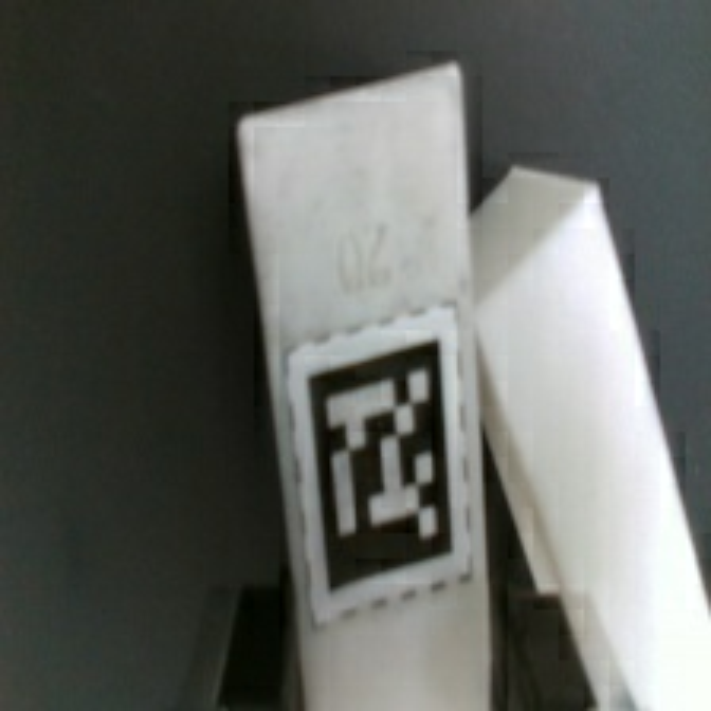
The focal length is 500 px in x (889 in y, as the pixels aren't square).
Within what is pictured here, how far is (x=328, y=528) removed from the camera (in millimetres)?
74

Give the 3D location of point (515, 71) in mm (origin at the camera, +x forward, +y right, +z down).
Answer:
(98, 30, -31)

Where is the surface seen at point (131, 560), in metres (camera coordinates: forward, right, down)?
(0.105, -0.048, 0.025)

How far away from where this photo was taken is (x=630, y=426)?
0.077 metres

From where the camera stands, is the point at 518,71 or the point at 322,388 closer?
the point at 322,388

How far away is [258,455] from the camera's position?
0.104m

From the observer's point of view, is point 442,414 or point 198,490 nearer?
point 442,414

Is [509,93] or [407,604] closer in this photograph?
[407,604]

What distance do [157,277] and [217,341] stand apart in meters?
0.013

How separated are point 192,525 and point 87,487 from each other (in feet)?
0.069

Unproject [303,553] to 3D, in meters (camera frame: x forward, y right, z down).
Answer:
(0.072, -0.008, 0.016)

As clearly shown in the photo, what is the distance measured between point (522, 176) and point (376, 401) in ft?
0.138

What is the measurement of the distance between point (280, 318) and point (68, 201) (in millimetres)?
51

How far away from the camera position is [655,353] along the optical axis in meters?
0.109

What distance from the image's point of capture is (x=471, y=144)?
9.9 centimetres

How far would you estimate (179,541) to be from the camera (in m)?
0.105

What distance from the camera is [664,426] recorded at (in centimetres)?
11.2

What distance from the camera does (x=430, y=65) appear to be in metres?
0.097

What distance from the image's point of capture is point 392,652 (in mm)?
79

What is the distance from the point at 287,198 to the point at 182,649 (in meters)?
0.069
